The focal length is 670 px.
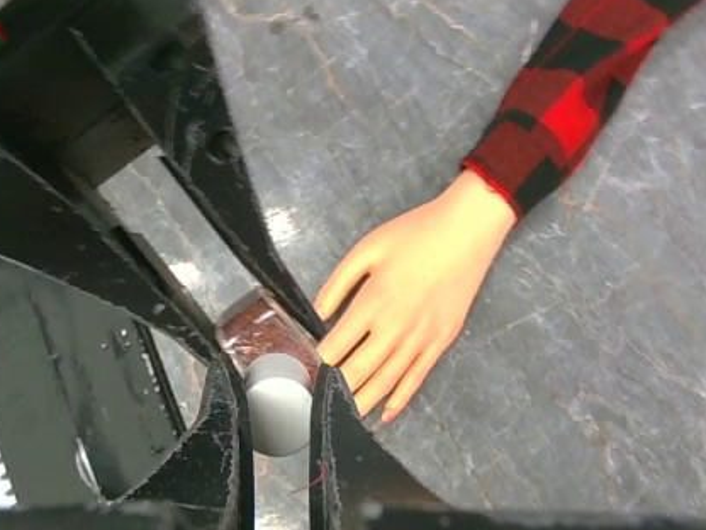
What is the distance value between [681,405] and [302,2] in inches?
14.95

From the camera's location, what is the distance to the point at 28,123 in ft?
0.444

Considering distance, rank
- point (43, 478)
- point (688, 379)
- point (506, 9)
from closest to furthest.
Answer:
point (43, 478), point (688, 379), point (506, 9)

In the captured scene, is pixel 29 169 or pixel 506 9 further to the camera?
pixel 506 9

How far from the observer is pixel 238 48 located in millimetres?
475

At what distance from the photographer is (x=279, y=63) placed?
475 mm

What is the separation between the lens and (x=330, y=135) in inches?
18.43

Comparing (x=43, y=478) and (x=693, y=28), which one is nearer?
(x=43, y=478)

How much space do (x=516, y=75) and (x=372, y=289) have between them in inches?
6.89

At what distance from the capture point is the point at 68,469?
1.375ft

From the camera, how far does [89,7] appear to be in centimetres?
11.4

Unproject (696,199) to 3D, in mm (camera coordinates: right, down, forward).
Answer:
(234, -44, 475)

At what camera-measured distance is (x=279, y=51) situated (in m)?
0.476

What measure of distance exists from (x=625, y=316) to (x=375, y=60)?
0.806ft

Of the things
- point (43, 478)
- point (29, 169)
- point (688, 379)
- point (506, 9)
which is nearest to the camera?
point (29, 169)

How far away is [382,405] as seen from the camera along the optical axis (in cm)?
43.8

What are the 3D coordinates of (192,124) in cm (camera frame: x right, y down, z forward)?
(-3.4, -3.0, 14.1)

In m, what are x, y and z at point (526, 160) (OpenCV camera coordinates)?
(0.106, -0.064, 0.419)

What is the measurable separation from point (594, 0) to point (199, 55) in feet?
1.289

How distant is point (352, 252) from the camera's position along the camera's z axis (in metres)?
0.435

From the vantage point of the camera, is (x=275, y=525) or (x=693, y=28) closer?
(x=275, y=525)

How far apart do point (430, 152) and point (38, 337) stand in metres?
0.297

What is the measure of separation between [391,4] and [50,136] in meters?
0.385
